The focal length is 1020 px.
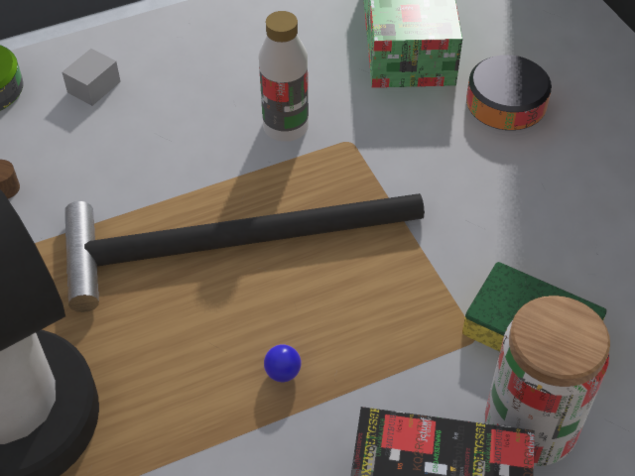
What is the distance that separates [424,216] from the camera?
0.991 metres

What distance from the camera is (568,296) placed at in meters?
0.893

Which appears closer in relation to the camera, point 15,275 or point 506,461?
point 15,275

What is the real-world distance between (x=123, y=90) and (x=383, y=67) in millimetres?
280

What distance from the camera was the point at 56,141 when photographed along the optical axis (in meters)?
1.056

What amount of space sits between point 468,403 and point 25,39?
1.740m

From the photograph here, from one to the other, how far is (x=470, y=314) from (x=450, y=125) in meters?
0.261

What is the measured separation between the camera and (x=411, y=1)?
108.9 cm

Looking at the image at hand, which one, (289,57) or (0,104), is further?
(0,104)

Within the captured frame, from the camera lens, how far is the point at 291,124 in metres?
1.036

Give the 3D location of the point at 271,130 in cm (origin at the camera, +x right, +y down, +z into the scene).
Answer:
(-4.7, -11.0, 104.8)

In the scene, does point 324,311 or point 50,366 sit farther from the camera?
point 324,311

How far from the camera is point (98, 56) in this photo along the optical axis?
1.092 m

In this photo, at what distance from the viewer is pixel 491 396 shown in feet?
2.659

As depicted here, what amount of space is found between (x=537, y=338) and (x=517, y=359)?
21 millimetres

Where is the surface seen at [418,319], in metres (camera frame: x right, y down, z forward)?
(0.090, 0.073, 0.917)

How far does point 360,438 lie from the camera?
76.2 centimetres
